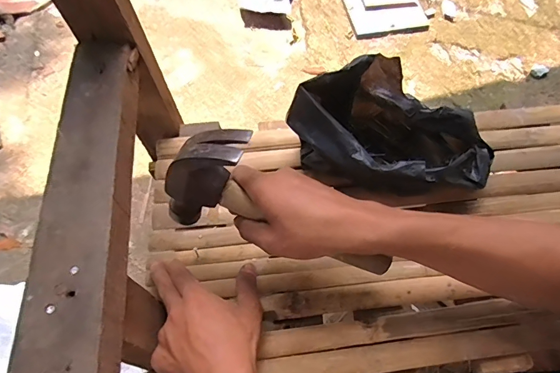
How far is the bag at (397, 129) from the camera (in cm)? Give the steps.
Endpoints: (290, 128), (478, 128)
True size: about 20.6 cm
Size in pixels = 478 - 290 = 188 px
Focal length: about 400 px
Depth = focal length * true size / size in pixels = 400 * 20.6 / 188 = 43.8 cm
